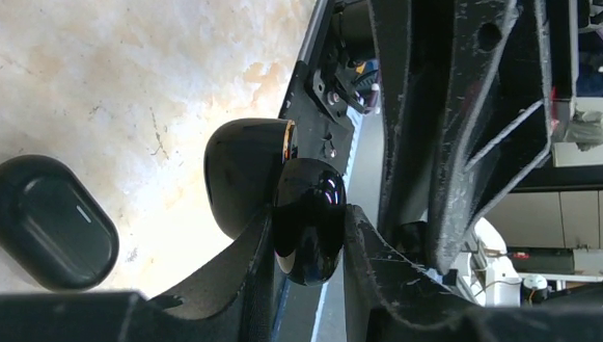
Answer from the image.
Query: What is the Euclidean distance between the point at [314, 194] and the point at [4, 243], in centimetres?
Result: 13.3 centimetres
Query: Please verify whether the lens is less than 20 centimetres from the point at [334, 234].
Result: yes
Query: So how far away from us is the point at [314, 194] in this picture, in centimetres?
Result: 12.7 centimetres
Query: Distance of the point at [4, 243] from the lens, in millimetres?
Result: 179 millimetres
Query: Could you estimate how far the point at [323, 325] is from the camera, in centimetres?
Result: 40.9 centimetres
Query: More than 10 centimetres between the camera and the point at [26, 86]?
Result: yes
